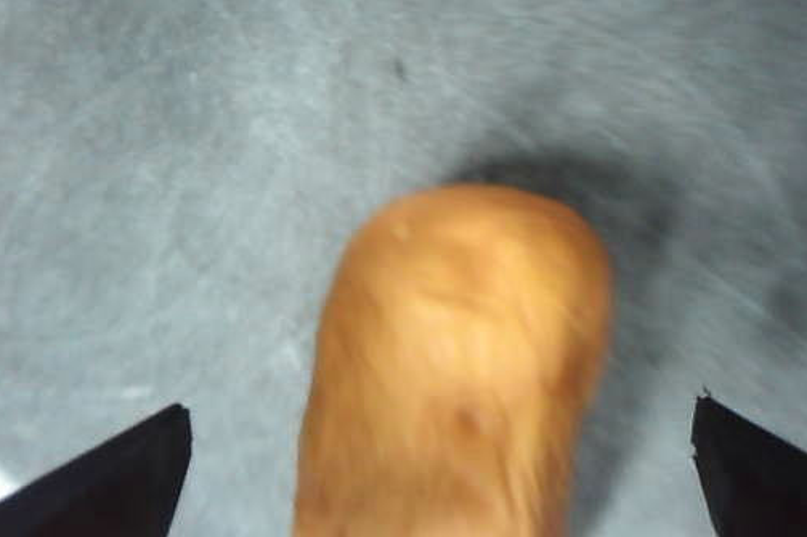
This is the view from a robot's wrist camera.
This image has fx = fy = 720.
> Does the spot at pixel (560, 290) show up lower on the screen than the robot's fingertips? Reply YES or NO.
NO
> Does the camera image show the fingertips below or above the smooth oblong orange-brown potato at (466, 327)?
below
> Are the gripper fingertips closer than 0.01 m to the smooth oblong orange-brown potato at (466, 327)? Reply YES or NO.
NO
